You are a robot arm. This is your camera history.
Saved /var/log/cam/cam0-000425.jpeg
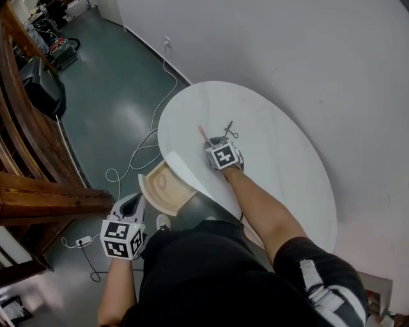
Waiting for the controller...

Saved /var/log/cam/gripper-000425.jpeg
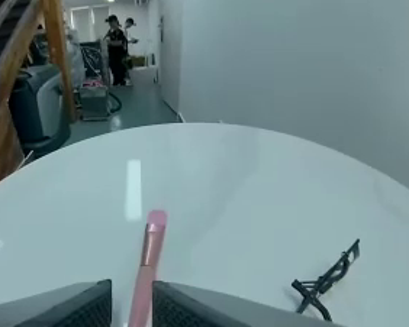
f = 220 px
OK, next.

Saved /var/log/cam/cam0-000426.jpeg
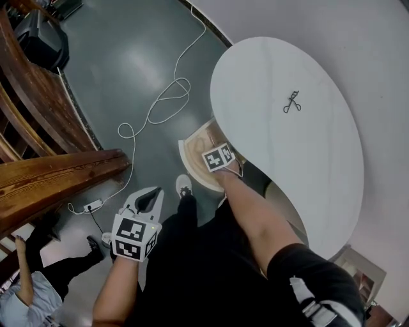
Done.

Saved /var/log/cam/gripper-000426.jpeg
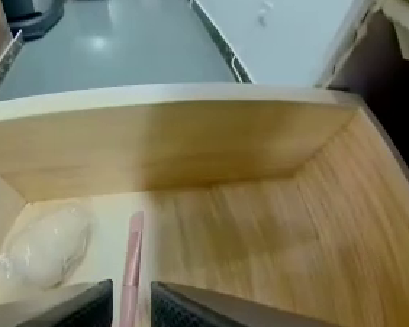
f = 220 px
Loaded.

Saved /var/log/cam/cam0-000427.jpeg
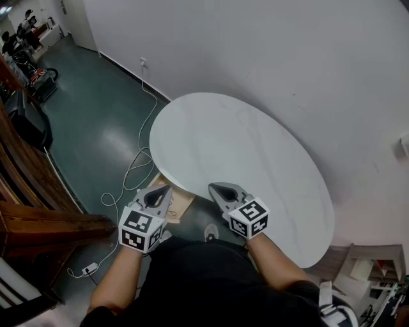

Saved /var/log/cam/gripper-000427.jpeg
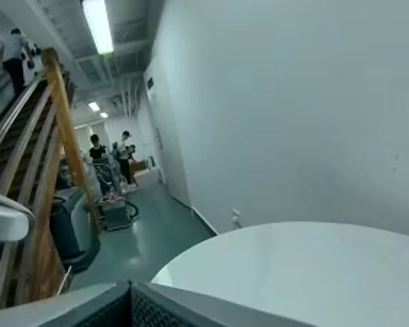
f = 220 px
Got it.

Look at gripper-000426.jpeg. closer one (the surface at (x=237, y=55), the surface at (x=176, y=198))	the surface at (x=176, y=198)
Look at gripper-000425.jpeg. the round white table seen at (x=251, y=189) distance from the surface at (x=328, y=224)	8 centimeters
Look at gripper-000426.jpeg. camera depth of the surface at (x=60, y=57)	107 centimeters
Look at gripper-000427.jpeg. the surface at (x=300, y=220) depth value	88 centimeters
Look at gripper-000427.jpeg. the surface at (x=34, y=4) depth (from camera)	129 centimeters
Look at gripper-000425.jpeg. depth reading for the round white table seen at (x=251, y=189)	23 centimeters
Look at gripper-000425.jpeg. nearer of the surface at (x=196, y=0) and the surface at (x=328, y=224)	the surface at (x=328, y=224)
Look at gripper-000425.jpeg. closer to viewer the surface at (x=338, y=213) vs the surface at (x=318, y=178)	the surface at (x=338, y=213)
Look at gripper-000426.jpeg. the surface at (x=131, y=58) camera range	122 centimeters
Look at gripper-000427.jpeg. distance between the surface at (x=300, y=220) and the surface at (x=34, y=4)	243 centimeters
